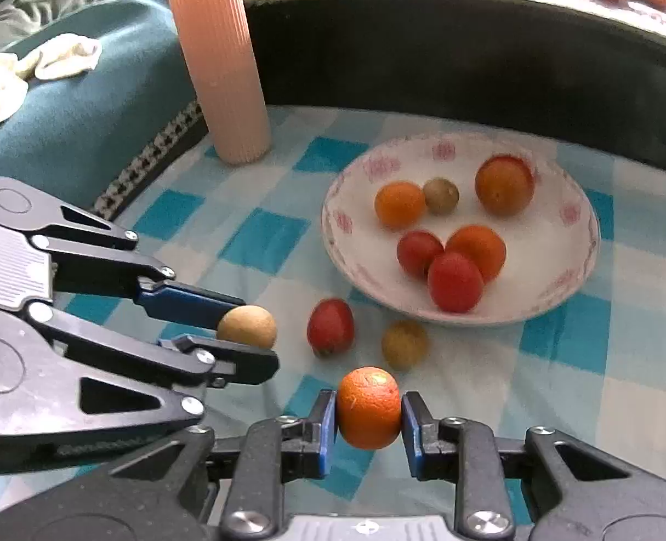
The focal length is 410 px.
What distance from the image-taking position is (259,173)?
0.366 m

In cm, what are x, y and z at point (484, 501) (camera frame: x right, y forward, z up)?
(2.5, 5.6, -3.8)

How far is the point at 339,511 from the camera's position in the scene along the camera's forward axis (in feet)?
0.570

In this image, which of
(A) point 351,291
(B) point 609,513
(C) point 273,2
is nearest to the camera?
(B) point 609,513

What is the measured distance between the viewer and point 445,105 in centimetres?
35.6

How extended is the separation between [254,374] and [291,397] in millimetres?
59

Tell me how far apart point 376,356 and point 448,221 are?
4.43 inches

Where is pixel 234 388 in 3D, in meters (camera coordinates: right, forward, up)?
(-0.059, 0.228, -0.068)

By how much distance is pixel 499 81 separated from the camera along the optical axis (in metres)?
0.309

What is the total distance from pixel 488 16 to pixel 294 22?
0.611ft

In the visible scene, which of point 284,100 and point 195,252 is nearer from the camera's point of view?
point 195,252

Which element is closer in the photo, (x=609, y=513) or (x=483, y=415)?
(x=609, y=513)

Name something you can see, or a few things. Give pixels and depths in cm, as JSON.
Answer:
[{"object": "ribbed peach cylinder", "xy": [221, 62], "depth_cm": 29.7}, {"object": "white floral bowl", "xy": [573, 211], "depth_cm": 24.2}, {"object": "small orange", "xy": [368, 408], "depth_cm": 12.8}, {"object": "red tomato", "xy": [329, 326], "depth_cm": 21.9}, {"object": "teal sofa cover", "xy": [79, 107], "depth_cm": 28.8}, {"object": "yellowish longan", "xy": [405, 345], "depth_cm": 21.0}]

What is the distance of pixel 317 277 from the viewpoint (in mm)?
274

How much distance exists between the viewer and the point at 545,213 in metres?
0.259

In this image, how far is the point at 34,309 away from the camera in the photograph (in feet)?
0.323

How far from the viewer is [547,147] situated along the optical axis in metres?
0.317

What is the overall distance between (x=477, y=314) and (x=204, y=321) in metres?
0.143
